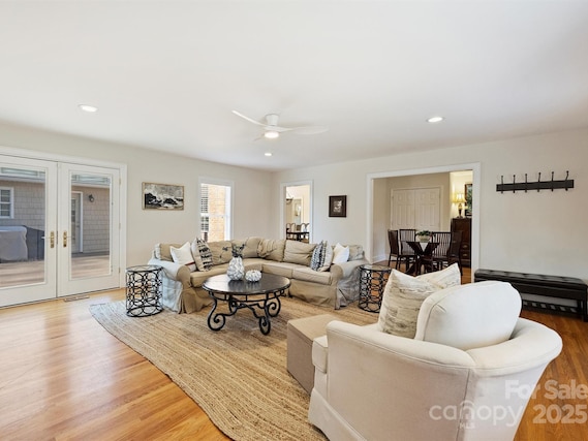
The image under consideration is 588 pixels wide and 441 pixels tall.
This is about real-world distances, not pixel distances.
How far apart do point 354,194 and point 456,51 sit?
13.2 ft

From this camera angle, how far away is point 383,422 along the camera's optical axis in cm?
127

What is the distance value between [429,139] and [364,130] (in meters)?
1.15

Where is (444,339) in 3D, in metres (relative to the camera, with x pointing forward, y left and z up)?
(1.21, -0.60, -0.48)

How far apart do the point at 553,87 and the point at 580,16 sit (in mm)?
1146

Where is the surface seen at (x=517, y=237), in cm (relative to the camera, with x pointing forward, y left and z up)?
(442, -323, -24)

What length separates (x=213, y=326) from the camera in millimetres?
3166

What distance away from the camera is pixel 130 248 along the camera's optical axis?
16.0ft

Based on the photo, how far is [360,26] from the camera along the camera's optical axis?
180cm

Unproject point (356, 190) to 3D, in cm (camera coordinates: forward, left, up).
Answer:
(605, -125, 61)

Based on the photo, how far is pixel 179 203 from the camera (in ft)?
18.3

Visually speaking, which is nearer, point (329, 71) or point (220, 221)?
point (329, 71)

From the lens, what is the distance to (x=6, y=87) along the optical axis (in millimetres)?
2562

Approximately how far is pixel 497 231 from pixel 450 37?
360 cm

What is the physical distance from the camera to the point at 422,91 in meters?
2.73

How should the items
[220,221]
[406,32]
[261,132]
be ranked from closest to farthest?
[406,32]
[261,132]
[220,221]

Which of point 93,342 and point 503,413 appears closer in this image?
point 503,413

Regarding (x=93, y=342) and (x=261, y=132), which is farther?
(x=261, y=132)

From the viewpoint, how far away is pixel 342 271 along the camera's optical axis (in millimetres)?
4024

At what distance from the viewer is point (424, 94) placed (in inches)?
110

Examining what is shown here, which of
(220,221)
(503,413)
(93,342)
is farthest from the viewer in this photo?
(220,221)

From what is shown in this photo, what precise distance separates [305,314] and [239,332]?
952 mm

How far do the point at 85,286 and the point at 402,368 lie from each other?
192 inches
